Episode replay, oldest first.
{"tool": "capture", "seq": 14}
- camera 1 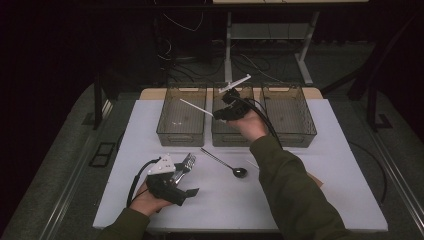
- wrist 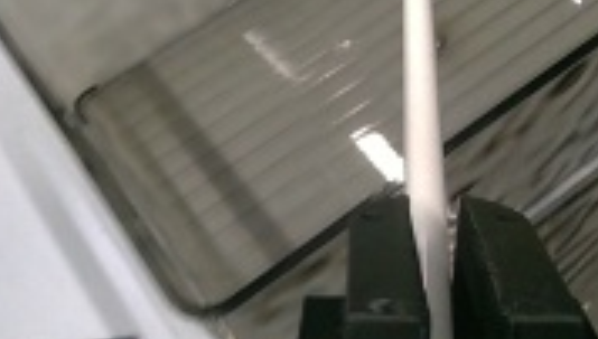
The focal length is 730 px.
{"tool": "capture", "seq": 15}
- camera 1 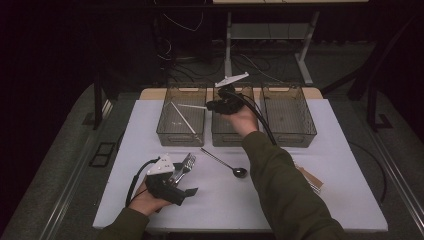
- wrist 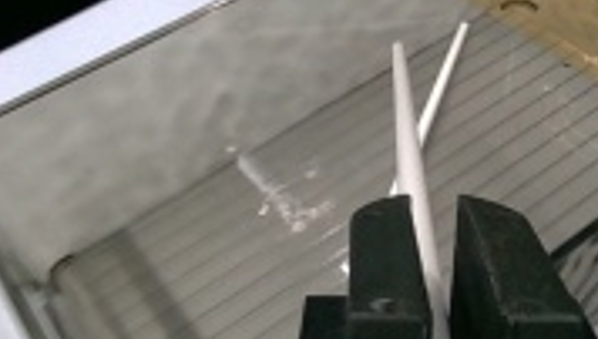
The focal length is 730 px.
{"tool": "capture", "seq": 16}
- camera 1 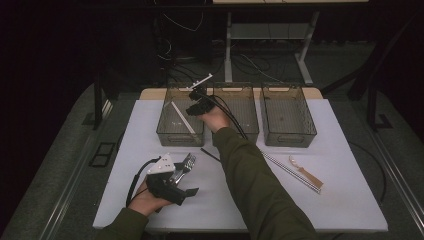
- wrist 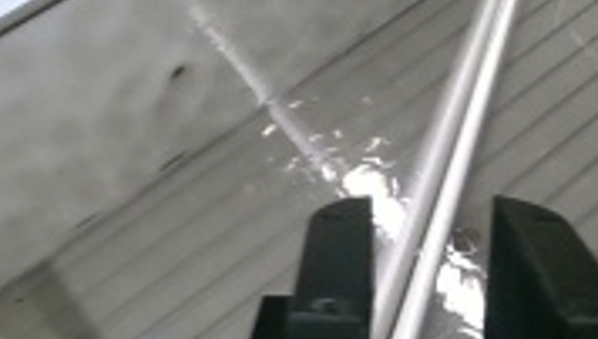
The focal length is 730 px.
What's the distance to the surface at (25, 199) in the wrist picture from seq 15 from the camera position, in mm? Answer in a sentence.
The surface at (25, 199) in the wrist picture from seq 15 sits about 269 millimeters away.

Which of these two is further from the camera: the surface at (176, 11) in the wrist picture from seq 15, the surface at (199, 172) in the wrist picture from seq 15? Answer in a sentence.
The surface at (176, 11) in the wrist picture from seq 15 is deeper.

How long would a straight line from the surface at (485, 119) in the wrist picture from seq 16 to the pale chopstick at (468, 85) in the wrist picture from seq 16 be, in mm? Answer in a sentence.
The distance is about 13 millimeters.

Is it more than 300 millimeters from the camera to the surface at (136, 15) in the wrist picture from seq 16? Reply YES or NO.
NO.

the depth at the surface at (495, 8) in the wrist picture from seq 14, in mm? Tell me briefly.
Roughly 287 millimeters from the viewpoint.

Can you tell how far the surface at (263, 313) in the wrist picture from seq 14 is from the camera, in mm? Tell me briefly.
170 millimeters or so.

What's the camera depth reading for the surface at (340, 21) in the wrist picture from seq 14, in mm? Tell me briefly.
Approximately 298 millimeters.

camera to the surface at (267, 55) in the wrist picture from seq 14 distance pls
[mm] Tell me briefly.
Somewhere near 297 millimeters.

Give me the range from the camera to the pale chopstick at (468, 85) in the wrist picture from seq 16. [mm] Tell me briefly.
Depth: 220 millimeters.

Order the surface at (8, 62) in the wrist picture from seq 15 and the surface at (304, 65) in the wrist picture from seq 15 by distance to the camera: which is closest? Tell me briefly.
The surface at (304, 65) in the wrist picture from seq 15.

